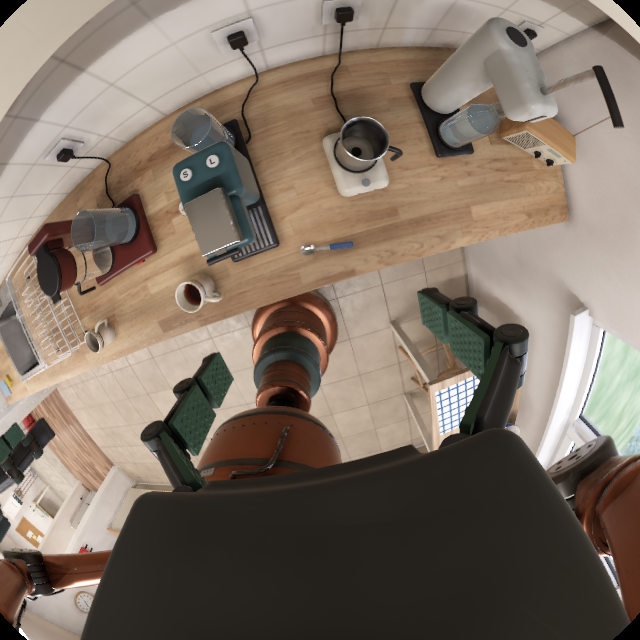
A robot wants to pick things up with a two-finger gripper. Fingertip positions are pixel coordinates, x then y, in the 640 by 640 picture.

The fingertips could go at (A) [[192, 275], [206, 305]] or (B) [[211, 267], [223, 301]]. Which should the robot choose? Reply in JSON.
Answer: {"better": "A", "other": "slips"}

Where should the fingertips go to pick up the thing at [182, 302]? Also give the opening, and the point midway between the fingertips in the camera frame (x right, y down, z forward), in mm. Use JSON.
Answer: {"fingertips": [[191, 275], [205, 308]], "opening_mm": 90, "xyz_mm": [-305, -70, 603]}

